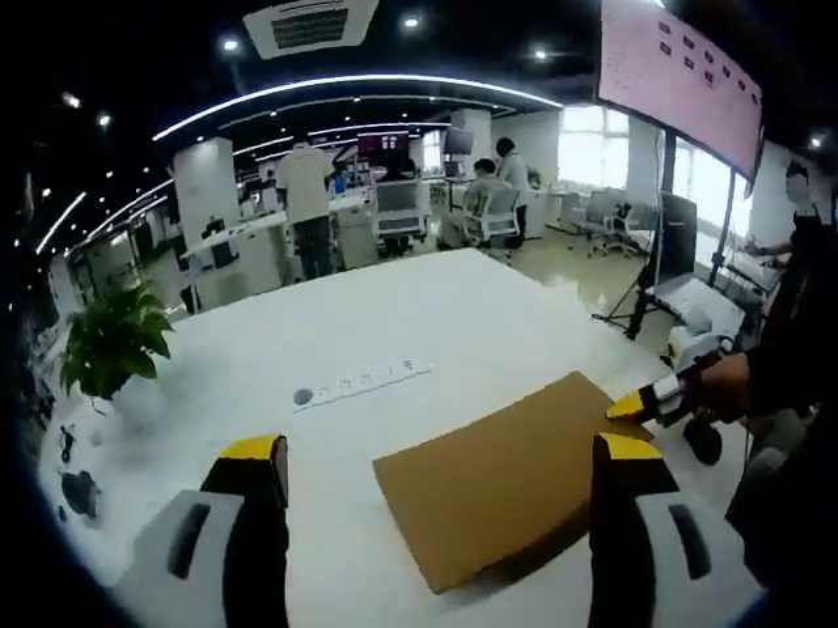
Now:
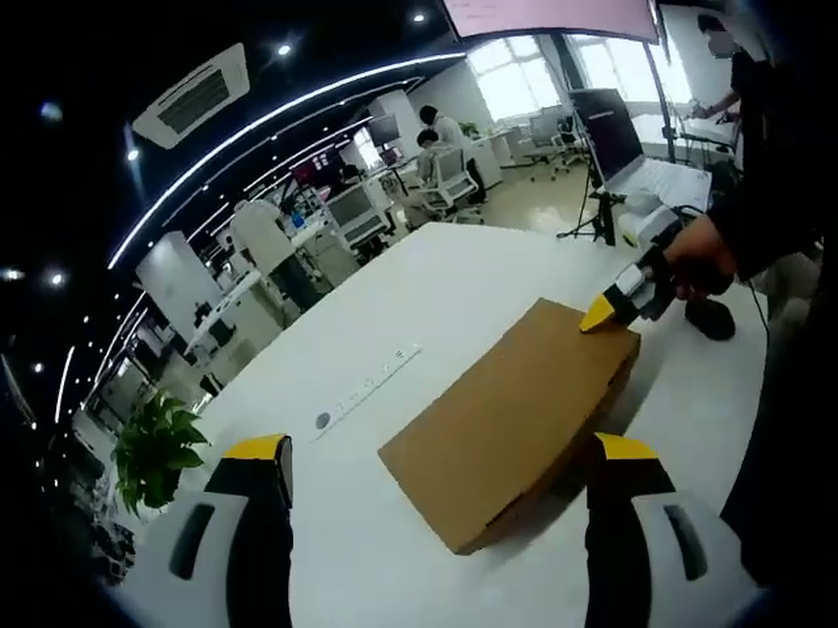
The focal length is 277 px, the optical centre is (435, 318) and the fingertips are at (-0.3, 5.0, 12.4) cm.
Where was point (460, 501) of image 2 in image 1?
[452, 544]
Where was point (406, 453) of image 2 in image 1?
[401, 476]
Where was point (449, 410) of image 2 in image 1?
[454, 450]
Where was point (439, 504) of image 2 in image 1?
[429, 540]
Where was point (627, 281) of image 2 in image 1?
[664, 387]
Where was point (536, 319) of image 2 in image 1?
[564, 391]
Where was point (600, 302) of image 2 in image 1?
[632, 397]
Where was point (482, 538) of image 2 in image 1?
[459, 584]
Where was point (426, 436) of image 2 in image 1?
[430, 466]
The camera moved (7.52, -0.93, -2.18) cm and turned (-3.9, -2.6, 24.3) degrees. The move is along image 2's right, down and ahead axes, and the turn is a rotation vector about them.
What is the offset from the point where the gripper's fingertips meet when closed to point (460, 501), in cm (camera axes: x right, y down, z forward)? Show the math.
In image 1: (452, 544)
Lens distortion: too large to triangulate
Depth ≈ 21.1 cm
Right of the camera ≈ 2.3 cm
Down from the camera ≈ 16.6 cm
Offset = (right, down, depth) − fingertips = (2.3, 16.6, 21.1) − (-0.3, 5.0, 12.4) = (2.6, 11.6, 8.7) cm
Is that point where the fingertips would close? no
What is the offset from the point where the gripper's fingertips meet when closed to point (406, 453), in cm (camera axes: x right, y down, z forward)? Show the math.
In image 1: (401, 476)
Lens distortion: too large to triangulate
Depth ≈ 27.5 cm
Right of the camera ≈ -3.1 cm
Down from the camera ≈ 14.6 cm
Offset = (right, down, depth) − fingertips = (-3.1, 14.6, 27.5) − (-0.3, 5.0, 12.4) = (-2.8, 9.6, 15.1) cm
Is that point where the fingertips would close? no
